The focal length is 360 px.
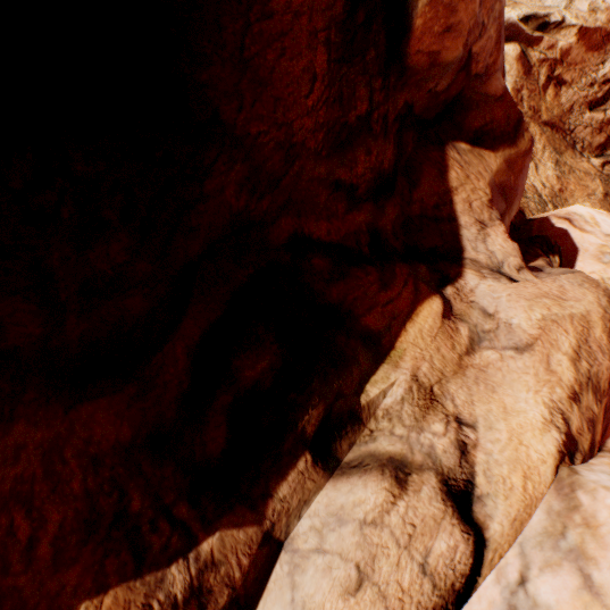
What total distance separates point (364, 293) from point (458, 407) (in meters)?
1.65

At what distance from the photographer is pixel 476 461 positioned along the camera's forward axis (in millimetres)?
3674

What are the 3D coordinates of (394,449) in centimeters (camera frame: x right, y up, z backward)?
(89, -144, -355)

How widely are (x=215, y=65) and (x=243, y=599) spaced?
5139 mm

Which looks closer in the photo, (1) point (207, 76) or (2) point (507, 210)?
(1) point (207, 76)

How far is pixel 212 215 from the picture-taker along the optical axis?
3988 mm

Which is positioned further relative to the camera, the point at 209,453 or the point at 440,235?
the point at 440,235

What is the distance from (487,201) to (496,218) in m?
0.31

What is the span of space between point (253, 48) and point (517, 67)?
1664cm

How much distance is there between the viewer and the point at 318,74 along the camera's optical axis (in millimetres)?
4558

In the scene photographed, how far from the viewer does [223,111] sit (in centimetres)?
401

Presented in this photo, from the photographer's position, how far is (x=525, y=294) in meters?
4.81

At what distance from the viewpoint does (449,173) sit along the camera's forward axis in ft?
19.4

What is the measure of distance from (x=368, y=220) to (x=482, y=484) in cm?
355

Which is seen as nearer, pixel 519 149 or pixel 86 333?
pixel 86 333

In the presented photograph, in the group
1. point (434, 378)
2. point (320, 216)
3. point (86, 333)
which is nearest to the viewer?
point (86, 333)

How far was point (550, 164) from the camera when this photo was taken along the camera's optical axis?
17112mm

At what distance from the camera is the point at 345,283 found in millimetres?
4347

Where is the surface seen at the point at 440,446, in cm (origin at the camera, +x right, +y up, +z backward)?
(139, -147, -367)

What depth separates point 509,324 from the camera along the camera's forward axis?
4.65 m

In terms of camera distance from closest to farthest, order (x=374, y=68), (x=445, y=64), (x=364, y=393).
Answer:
(x=364, y=393)
(x=374, y=68)
(x=445, y=64)

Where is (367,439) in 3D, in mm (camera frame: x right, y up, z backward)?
(648, -1399, -3707)

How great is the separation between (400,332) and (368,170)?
2.47 metres
